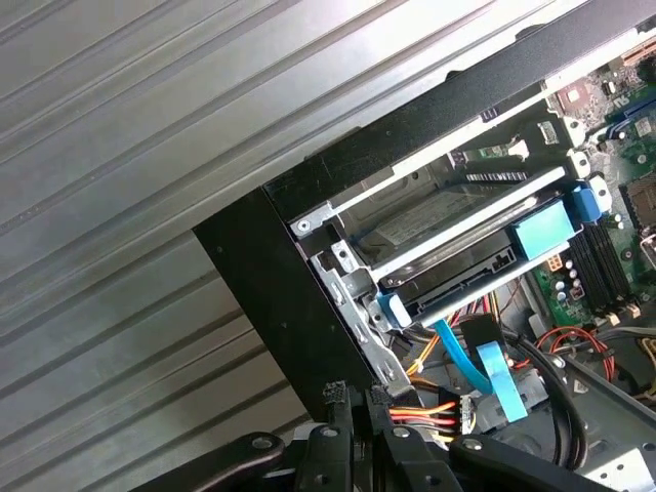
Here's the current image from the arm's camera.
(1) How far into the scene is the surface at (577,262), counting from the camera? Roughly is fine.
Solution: 35 cm or so.
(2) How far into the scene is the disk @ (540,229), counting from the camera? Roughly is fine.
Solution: 20 cm or so.
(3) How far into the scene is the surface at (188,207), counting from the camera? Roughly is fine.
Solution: 35 cm or so.
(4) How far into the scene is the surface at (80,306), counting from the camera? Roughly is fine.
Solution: 36 cm or so.
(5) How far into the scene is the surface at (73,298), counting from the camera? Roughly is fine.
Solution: 35 cm or so.
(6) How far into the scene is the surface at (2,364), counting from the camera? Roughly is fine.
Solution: 36 cm or so.
